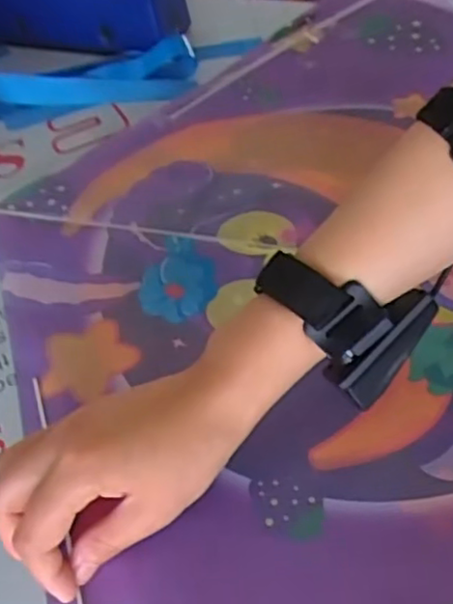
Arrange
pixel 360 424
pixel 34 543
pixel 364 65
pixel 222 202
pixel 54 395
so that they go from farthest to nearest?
pixel 364 65 > pixel 222 202 > pixel 54 395 > pixel 360 424 > pixel 34 543

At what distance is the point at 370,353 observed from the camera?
34.3cm

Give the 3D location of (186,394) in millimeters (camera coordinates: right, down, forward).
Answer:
(-19, 44, 319)

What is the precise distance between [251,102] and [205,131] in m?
0.06

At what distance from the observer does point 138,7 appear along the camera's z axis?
2.068 ft

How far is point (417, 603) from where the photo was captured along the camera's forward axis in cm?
30.3

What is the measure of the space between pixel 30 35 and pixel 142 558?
552 millimetres

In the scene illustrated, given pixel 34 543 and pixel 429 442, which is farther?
pixel 429 442

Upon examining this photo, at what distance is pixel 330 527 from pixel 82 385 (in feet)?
0.57

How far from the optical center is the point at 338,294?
0.30 m

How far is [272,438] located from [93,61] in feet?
1.49

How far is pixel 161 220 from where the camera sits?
0.49m

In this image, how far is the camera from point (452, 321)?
41.0 centimetres

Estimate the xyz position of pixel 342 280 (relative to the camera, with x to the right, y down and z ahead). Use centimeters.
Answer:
(5.4, -1.0, 30.8)

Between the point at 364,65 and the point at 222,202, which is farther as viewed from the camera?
the point at 364,65

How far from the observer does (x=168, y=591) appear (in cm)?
32.6

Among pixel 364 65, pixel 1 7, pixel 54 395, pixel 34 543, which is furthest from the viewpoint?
pixel 1 7

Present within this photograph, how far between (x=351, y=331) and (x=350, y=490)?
9.4cm

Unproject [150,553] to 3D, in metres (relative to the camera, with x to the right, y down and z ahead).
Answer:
(-0.039, 0.129, 0.341)

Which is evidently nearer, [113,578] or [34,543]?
[34,543]

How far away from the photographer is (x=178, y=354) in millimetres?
420

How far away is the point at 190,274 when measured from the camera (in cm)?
45.6

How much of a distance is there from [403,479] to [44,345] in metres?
0.24
